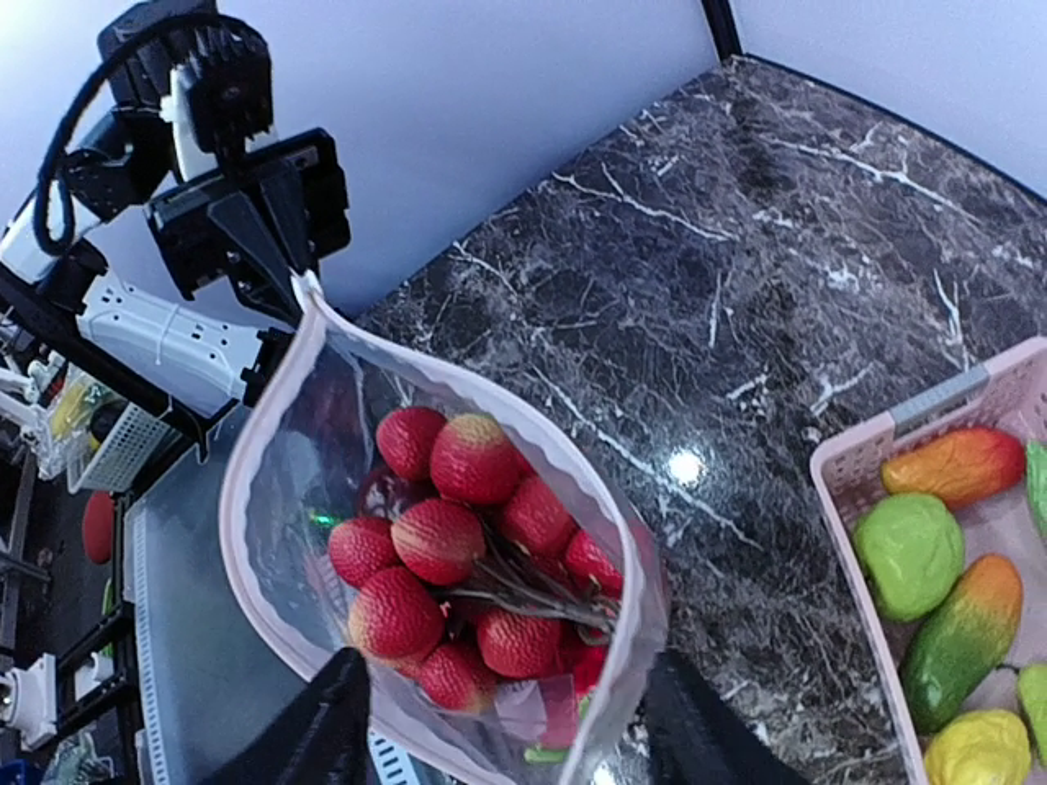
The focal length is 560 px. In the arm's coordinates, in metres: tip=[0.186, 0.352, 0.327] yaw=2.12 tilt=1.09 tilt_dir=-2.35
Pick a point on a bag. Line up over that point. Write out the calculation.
Bag: pixel (306, 409)
Where the gripper would land: (708, 698)
Error right in the picture ~ -0.095 m
Error up in the picture ~ 0.098 m
Picture right, in the arm's axes = (cos(yaw), sin(yaw)) = (cos(2.12), sin(2.12)) = (-0.522, 0.853)
Picture up, in the arm's axes = (-sin(yaw), cos(yaw)) = (-0.853, -0.522)
Move = error right * picture right + error up * picture up = -0.095 * (-0.522, 0.853) + 0.098 * (-0.853, -0.522) = (-0.034, -0.132) m
New position = tip + move = (0.186, 0.352) + (-0.034, -0.132) = (0.152, 0.220) m
Length of the move = sqrt((-0.034)**2 + (-0.132)**2) = 0.136 m
Lined up before moving (within 0.02 m)? 0.136 >= 0.02, so no
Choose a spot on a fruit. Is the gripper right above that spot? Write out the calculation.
Fruit: pixel (969, 465)
Where the gripper would land: (708, 698)
Error right in the picture ~ 0.205 m
Error up in the picture ~ 0.105 m
Picture right, in the arm's axes = (cos(yaw), sin(yaw)) = (cos(2.12), sin(2.12)) = (-0.522, 0.853)
Picture up, in the arm's axes = (-sin(yaw), cos(yaw)) = (-0.853, -0.522)
Move = error right * picture right + error up * picture up = 0.205 * (-0.522, 0.853) + 0.105 * (-0.853, -0.522) = (-0.197, 0.120) m
New position = tip + move = (0.186, 0.352) + (-0.197, 0.120) = (-0.011, 0.472) m
Length of the move = sqrt((-0.197)**2 + 0.120**2) = 0.231 m
Lined up (within 0.02 m)? 0.231 >= 0.02, so no
